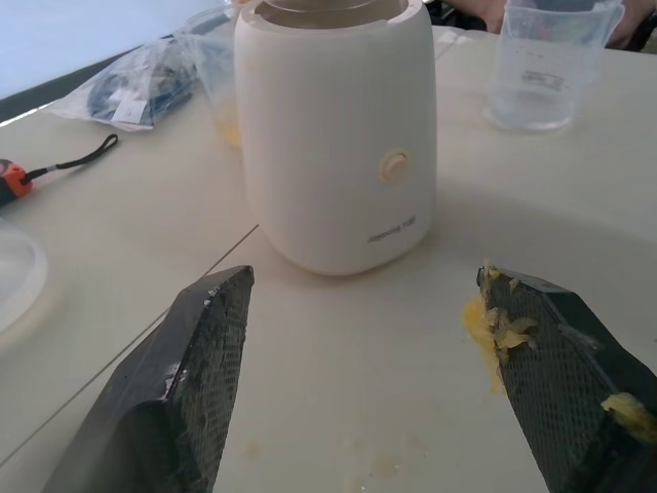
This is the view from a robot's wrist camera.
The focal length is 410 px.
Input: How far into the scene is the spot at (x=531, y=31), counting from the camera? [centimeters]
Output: Its depth is about 34.5 cm.
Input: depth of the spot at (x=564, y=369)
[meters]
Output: I'd say 0.067 m.
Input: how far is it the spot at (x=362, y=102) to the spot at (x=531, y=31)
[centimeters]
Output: Roughly 24.3 cm in a straight line.
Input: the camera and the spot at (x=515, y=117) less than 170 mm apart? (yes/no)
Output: No.
